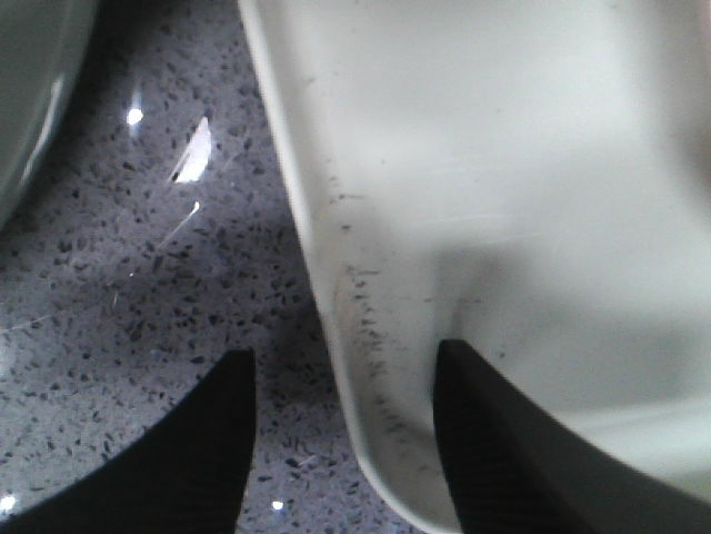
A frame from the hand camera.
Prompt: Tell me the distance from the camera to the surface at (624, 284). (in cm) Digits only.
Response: 11.8

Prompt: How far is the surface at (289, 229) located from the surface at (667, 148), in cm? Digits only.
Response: 8.2

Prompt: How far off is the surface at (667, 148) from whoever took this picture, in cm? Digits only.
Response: 11.4

